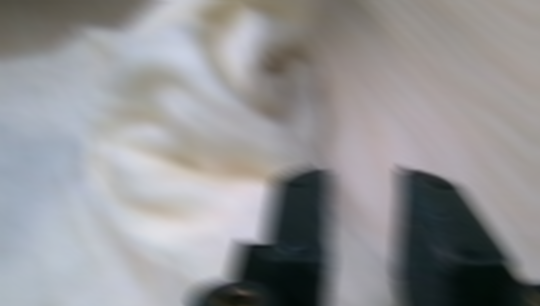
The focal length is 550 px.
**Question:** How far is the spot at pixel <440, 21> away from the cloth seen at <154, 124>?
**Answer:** About 13.3 centimeters.

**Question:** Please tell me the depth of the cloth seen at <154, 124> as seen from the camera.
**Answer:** It's 18.9 centimeters away.

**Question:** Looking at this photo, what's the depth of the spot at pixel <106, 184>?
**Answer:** Maybe 20.4 centimeters.

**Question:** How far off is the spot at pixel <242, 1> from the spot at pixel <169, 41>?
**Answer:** Just about 3.1 centimeters.

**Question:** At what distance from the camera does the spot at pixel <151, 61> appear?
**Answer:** Close to 18.4 centimeters.

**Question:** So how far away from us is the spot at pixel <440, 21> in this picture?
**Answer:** It's 23.7 centimeters away.

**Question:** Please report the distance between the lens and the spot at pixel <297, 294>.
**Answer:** Estimated at 7.4 centimeters.

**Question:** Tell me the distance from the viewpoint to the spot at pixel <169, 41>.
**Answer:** I'd estimate 18.4 centimeters.

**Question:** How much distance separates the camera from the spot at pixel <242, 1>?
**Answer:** The spot at pixel <242, 1> sits about 19.6 centimeters away.

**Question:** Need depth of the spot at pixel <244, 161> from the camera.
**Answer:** Close to 18.3 centimeters.

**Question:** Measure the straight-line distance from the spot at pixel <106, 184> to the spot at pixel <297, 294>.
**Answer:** The distance is about 14.4 centimeters.

